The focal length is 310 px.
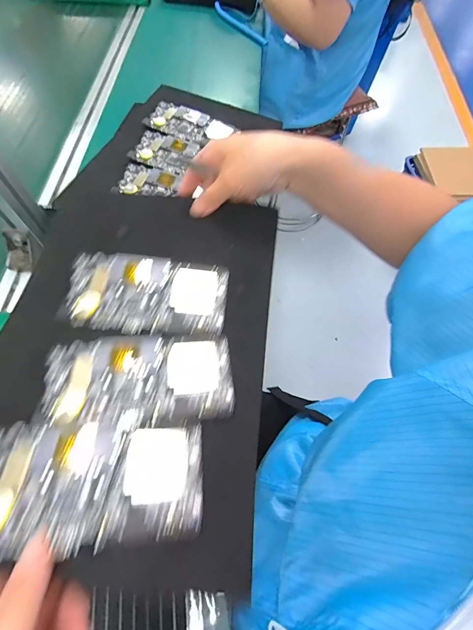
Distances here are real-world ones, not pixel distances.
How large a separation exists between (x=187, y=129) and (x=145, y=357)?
420 mm

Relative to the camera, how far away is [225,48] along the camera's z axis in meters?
0.676

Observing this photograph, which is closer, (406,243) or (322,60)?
(406,243)

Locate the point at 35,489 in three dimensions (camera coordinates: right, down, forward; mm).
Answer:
(-137, 118, 209)

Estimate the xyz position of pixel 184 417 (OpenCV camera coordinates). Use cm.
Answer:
(-4.3, 8.5, 25.3)

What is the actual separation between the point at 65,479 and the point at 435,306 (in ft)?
1.031

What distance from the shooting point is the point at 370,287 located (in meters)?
0.895

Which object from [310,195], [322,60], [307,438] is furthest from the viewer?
[322,60]

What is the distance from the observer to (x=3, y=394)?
0.259 metres

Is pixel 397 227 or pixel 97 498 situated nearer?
pixel 97 498

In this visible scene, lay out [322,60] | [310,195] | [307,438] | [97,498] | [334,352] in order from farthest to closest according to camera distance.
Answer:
[334,352], [322,60], [307,438], [310,195], [97,498]

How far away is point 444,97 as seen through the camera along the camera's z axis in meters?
1.577

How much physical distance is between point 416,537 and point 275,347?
35.43 inches

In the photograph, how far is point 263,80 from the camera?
0.850 m

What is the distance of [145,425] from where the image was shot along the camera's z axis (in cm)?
24.4

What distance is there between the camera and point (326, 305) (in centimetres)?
100.5

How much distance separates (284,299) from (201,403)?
2.719 feet

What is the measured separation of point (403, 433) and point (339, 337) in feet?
2.721

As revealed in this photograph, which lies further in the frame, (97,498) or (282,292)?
(282,292)

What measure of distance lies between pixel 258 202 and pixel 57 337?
244 millimetres

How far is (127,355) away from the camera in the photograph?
0.273 metres

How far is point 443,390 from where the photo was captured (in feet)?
0.677

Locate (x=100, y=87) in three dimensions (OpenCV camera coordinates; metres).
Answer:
(-0.271, -0.453, 0.611)
